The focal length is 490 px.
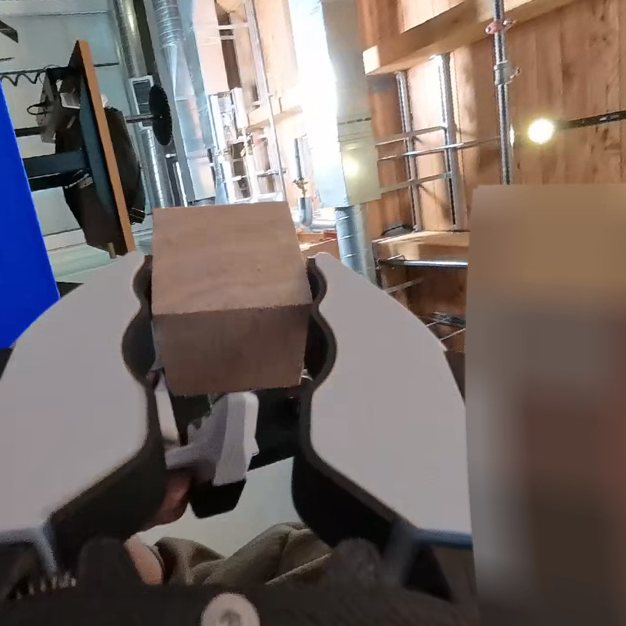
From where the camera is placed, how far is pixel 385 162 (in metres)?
3.697

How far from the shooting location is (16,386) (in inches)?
3.04

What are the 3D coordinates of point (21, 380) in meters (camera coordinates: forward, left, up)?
(0.078, 0.051, -0.012)

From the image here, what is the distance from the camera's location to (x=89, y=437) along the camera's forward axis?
0.233ft

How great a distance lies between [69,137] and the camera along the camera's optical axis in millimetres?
2113

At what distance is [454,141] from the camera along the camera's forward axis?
3272 mm

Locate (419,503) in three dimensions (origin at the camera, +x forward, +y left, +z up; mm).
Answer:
(70, -14, -25)

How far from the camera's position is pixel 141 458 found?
0.228 ft

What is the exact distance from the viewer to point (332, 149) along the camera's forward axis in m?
2.963

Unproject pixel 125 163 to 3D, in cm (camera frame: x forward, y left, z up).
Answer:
(168.0, 69.0, 55.3)

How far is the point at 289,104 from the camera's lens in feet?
13.546

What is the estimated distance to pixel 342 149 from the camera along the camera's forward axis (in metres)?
2.916
